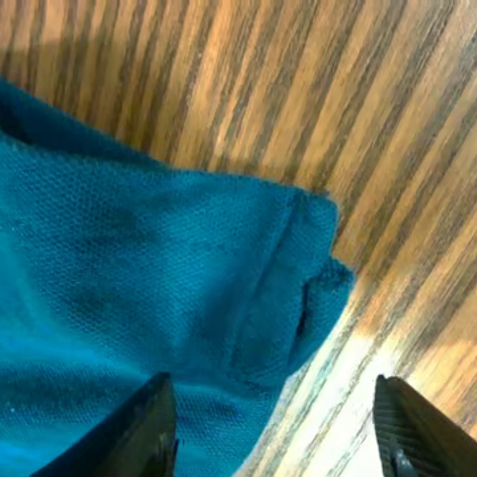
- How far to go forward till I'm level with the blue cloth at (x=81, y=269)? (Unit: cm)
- 1.3 cm
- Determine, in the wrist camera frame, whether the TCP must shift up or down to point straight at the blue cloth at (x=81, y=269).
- up
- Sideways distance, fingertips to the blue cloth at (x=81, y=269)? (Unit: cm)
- 4.6 cm to the left
